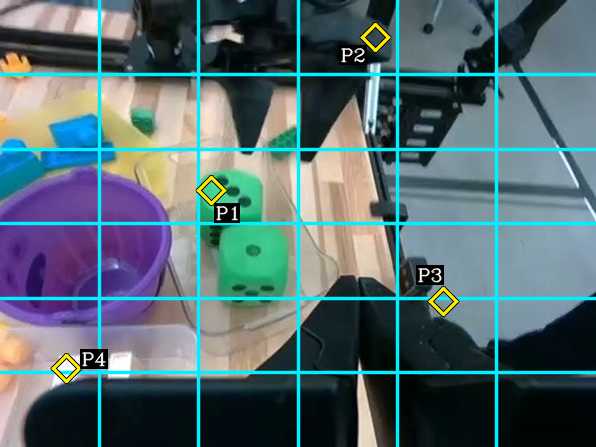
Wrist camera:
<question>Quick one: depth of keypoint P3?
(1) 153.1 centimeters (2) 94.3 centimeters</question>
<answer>1</answer>
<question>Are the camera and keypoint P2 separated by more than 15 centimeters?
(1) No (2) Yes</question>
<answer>2</answer>
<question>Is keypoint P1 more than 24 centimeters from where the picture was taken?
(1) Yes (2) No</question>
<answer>1</answer>
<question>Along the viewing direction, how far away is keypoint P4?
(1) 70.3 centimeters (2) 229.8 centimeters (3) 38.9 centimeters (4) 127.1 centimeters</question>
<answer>3</answer>
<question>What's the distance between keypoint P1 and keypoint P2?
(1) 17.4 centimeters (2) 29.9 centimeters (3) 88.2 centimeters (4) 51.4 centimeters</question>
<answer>2</answer>
